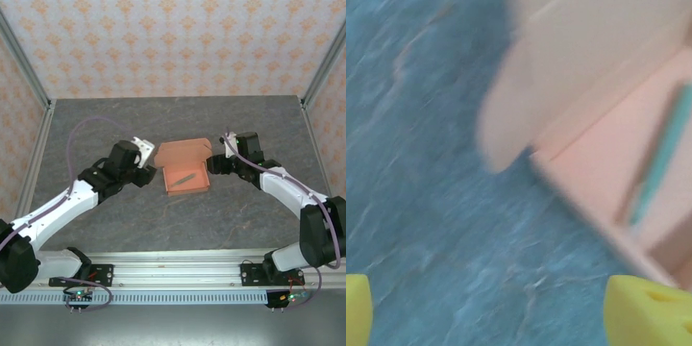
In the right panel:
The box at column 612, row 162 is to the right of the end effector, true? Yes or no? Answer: Yes.
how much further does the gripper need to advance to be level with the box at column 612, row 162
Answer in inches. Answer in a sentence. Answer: The box at column 612, row 162 is 6.5 in ahead.
